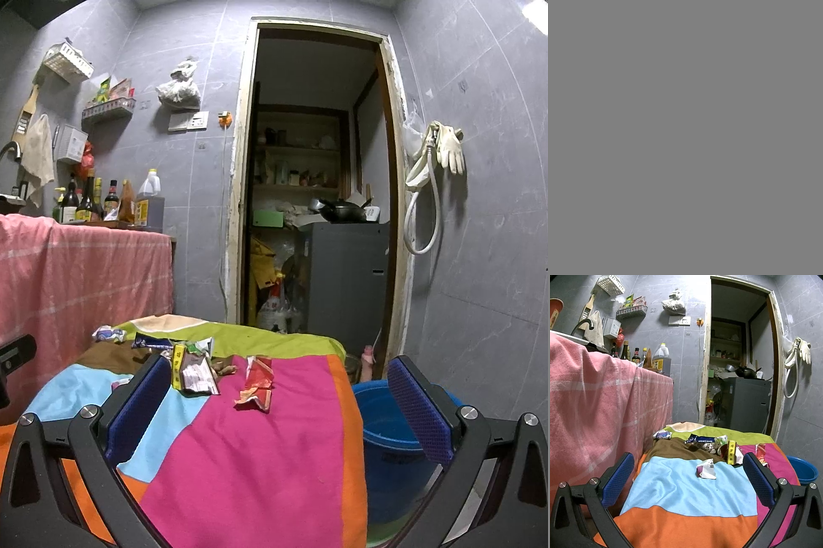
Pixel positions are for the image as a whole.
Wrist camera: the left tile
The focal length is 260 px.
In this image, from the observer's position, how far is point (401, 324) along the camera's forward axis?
1.020 m

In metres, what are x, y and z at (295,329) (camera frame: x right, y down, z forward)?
(0.144, 0.381, 1.729)

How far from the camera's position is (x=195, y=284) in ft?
3.227

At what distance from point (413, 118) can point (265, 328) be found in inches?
63.94

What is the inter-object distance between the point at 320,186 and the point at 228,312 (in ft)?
5.340

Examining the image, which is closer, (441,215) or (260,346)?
(260,346)

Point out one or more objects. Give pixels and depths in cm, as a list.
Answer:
- open doorway (317, 189): 222.1 cm
- grey cabinet (346, 278): 136.6 cm

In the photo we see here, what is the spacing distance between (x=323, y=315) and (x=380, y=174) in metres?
1.054

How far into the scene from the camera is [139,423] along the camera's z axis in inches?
2.90

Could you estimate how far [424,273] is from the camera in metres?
0.982

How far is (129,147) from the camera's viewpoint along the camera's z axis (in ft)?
3.026

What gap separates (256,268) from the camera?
192.9 centimetres

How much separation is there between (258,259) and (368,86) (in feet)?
5.486

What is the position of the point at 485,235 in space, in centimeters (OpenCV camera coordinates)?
(68.6, -13.1, 62.8)

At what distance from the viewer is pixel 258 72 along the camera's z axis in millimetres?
1549

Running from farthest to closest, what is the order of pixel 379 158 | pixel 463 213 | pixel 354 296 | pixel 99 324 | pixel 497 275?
pixel 379 158 > pixel 354 296 > pixel 463 213 > pixel 497 275 > pixel 99 324

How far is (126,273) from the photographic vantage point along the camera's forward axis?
588mm

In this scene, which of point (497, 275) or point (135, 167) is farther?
point (135, 167)
